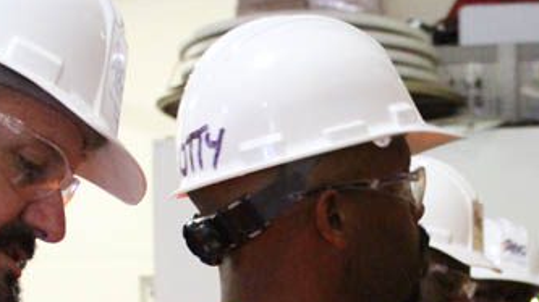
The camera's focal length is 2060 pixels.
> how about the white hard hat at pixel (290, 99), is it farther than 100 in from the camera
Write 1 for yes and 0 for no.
0
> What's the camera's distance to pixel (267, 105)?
That's 162.6 cm.
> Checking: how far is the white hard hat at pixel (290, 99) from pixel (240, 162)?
Approximately 6.5 cm.
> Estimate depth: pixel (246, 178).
About 163.3 cm.
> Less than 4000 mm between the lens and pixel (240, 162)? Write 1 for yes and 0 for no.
1
